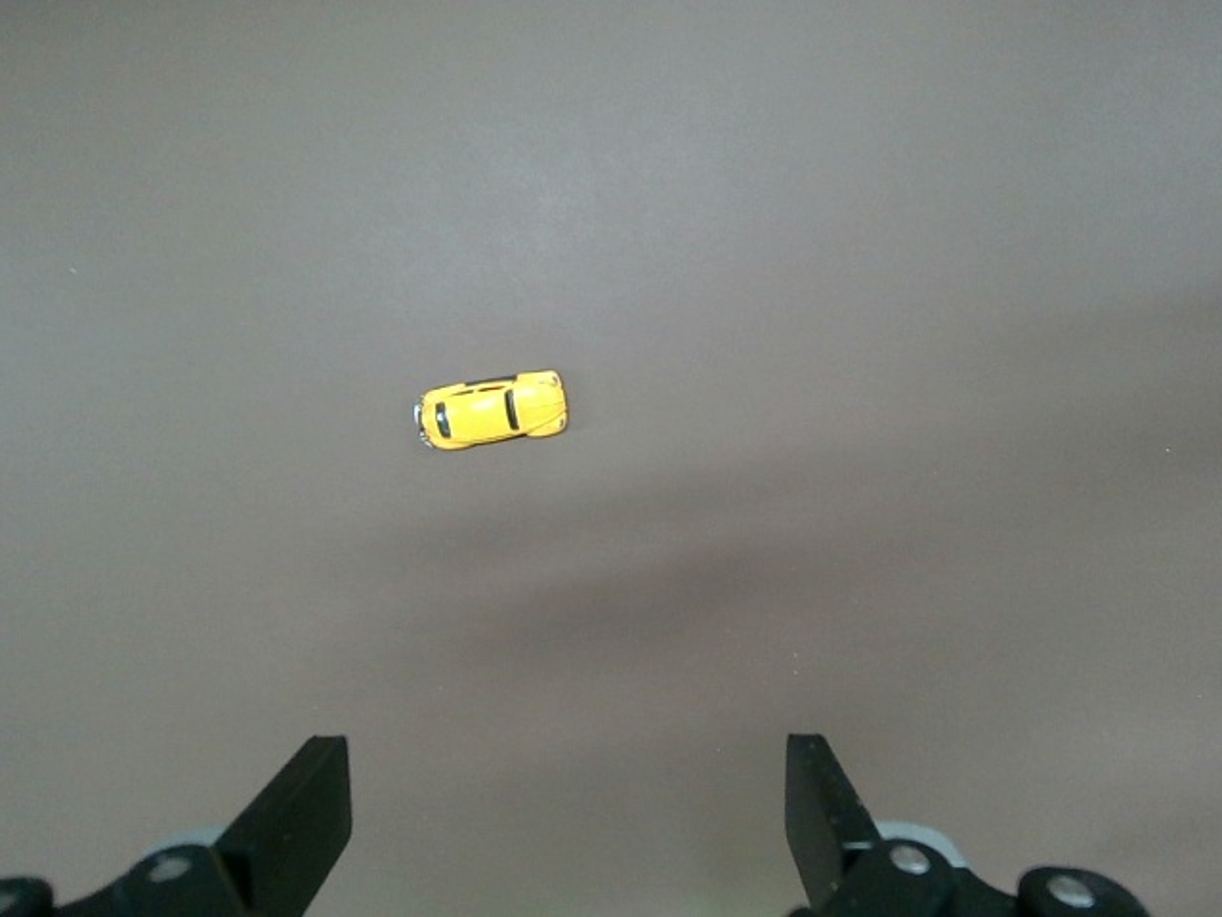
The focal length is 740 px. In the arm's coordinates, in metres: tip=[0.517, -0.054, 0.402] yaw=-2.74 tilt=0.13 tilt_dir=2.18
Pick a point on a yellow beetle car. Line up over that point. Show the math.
Yellow beetle car: at (464, 415)
Where the gripper would land: (587, 434)
Error right in the image ≈ -0.087 m
Error up in the image ≈ 0.021 m
Image right, in the arm's axes = (cos(yaw), sin(yaw)) = (cos(-2.74), sin(-2.74)) = (-0.920, -0.391)
Image up, in the arm's axes = (-sin(yaw), cos(yaw)) = (0.391, -0.920)
Move = error right × image right + error up × image up = -0.087 × (-0.920, -0.391) + 0.021 × (0.391, -0.920) = (0.088, 0.015) m
Target = tip + move = (0.517, -0.054) + (0.088, 0.015) = (0.605, -0.039) m
Length of the move = √(0.088² + 0.015²) = 0.089 m
Lined up before moving (within 0.02 m)? 0.089 ≥ 0.02, so no
